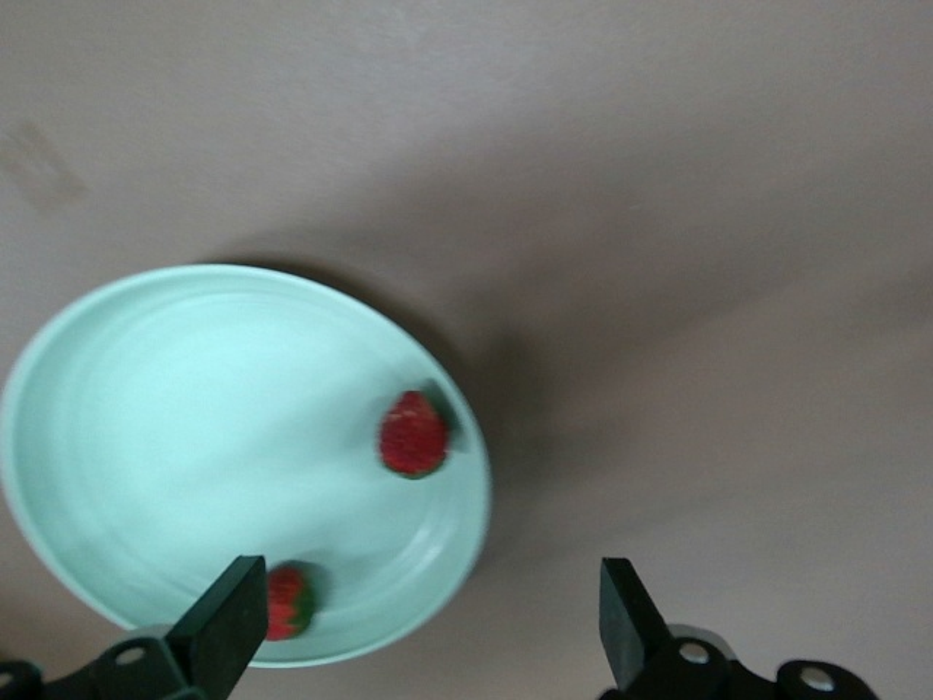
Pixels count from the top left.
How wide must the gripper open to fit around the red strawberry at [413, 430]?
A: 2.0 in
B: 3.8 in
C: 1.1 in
C
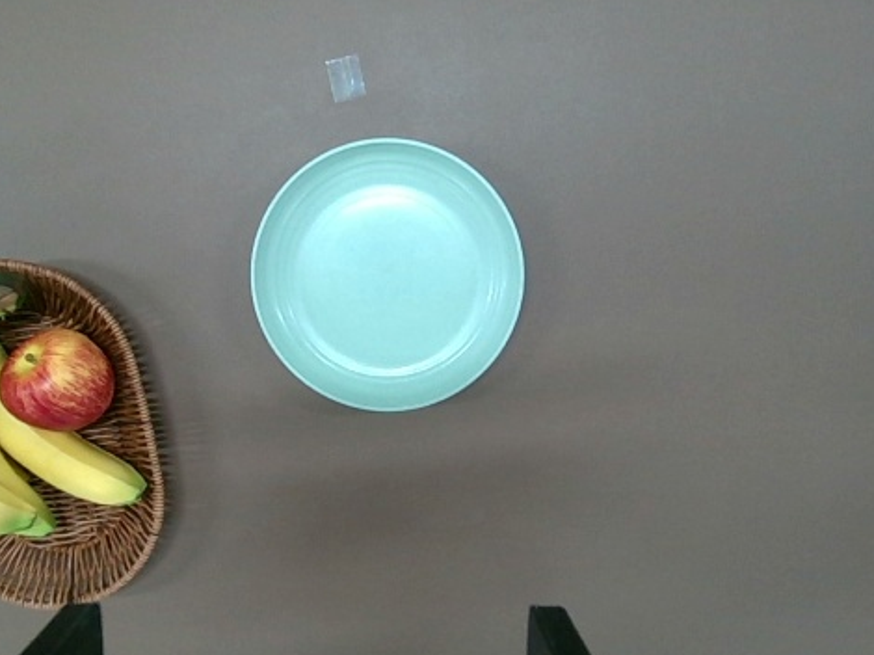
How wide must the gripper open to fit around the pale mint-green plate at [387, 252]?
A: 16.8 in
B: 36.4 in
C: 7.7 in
C
